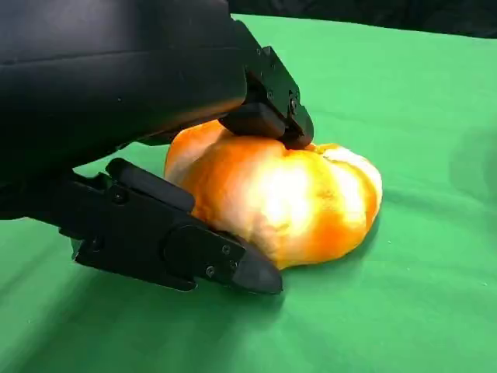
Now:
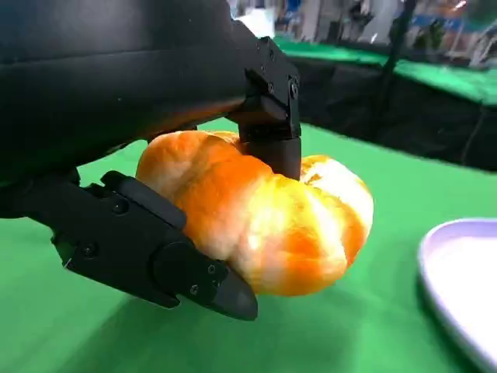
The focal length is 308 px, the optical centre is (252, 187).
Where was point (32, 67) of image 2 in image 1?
on the gripper
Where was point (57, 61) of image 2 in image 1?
on the gripper
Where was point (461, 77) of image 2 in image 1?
out of view
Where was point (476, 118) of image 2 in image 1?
out of view
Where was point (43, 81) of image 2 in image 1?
on the gripper
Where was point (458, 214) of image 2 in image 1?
out of view
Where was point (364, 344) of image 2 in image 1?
[480, 259]
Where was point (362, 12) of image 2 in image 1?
out of view
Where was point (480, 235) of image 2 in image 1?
out of view
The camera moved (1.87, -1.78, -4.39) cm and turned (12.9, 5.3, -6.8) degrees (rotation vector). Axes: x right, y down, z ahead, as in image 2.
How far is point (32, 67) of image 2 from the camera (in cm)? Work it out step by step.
Same point in image 1: it moves with the camera, so can't triangulate
Depth ≈ 5.1 cm
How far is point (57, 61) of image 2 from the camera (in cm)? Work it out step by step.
Same point in image 1: it moves with the camera, so can't triangulate
Depth ≈ 5.3 cm
